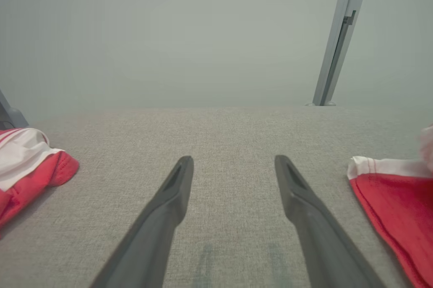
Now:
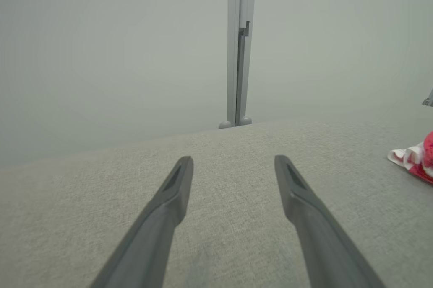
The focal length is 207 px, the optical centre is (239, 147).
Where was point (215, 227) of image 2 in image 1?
[328, 160]
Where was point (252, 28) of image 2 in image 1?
[357, 18]
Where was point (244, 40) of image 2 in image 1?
[346, 28]
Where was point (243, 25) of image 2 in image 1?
[349, 14]
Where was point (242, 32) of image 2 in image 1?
[345, 20]
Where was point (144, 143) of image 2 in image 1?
[263, 105]
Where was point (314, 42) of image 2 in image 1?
[421, 34]
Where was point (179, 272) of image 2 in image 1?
[309, 175]
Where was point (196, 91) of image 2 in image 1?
[292, 72]
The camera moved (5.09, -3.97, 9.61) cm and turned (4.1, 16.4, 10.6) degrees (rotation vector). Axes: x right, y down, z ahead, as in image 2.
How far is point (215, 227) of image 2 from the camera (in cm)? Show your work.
Same point in image 1: (328, 160)
Lens distortion: small
Corrected for the turn = (328, 160) rotated by (-4.1, -16.4, -10.6) degrees = (267, 163)
Shift in y = 163 − 227 = -64 px
Pixels from centre = 163 − 147 = 16 px
Depth = (focal length × move down − pixels from centre × move ahead) ÷ shift = (207 × (-3.97) − 16 × 9.61) ÷ (-64) = (-821.79 − 153.76) ÷ (-64) = -975.55 ÷ (-64) = 15.2 cm
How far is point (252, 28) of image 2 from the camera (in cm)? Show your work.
Same point in image 1: (357, 18)
Lens distortion: too large to triangulate
Estimated depth ≈ 52.5 cm
